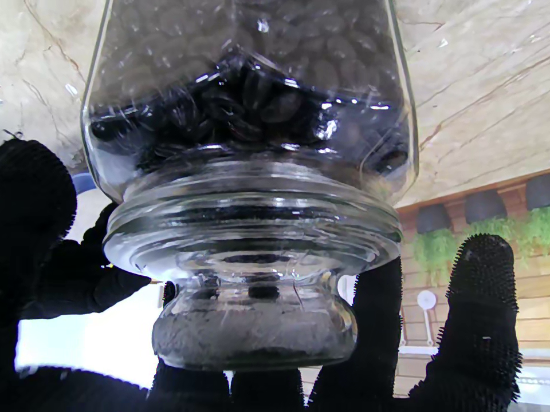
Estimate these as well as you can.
What depth does the camera see point <183, 137> at, in mm? Just the number.

75

Tell me how far it is between point <486, 62> and point <183, 137>. In mm, please. Just the number.

232

Is point <217, 191> farther from the camera than point <531, 377>, or is it the other way around?

point <531, 377>

Who's closer to the camera, point <133, 140> or point <31, 117>?

point <133, 140>

What's the spatial distance between point <31, 117> and point <461, 209>, in mm? Just the number.

586

In terms of depth, which comes first from the camera: point <486, 62> or point <461, 209>?

point <486, 62>

How distant is point <531, 377> from point <217, 191>, in mm? Just the number.

520

